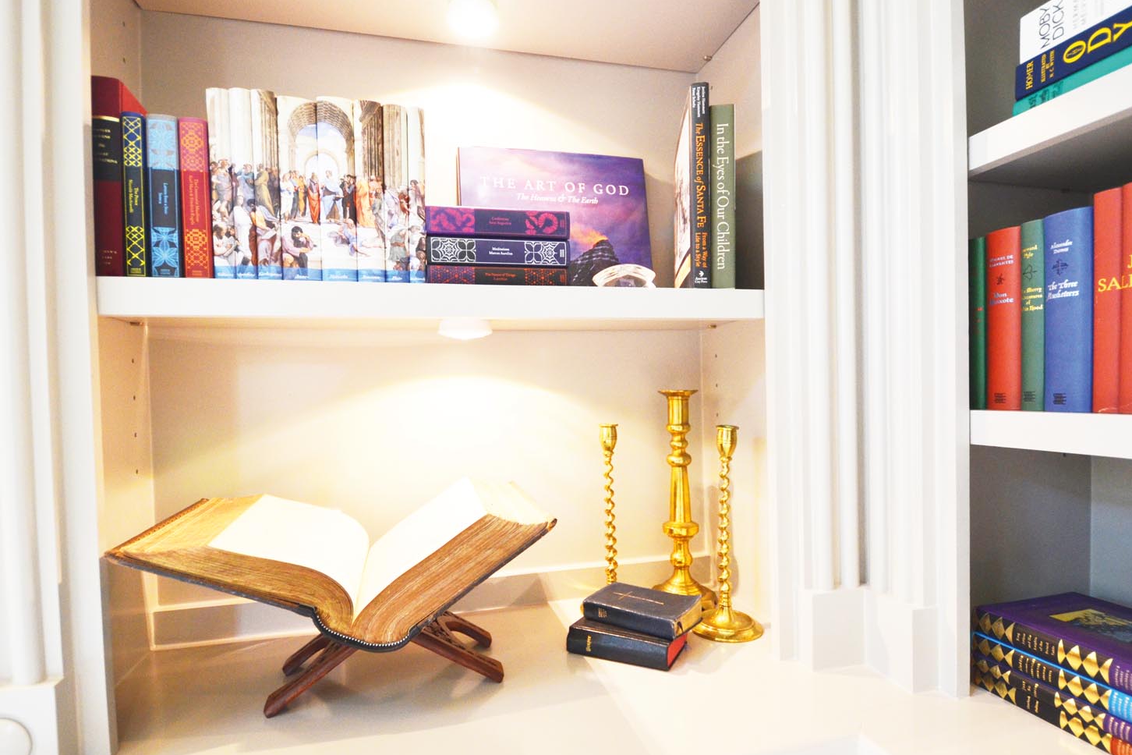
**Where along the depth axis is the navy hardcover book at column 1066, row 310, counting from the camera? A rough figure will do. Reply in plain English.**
Roughly 72 cm.

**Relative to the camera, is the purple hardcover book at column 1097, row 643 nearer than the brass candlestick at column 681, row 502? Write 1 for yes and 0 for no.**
1

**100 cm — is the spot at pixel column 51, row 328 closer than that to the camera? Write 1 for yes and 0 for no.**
1

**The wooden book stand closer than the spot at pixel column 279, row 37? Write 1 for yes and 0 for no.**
1

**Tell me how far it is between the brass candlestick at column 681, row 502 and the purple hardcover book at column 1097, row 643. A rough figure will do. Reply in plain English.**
Around 50 cm, point to point.

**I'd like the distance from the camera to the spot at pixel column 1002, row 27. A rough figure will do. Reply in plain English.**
About 90 cm.

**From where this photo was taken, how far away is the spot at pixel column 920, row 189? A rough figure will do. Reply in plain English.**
Somewhere near 80 cm.

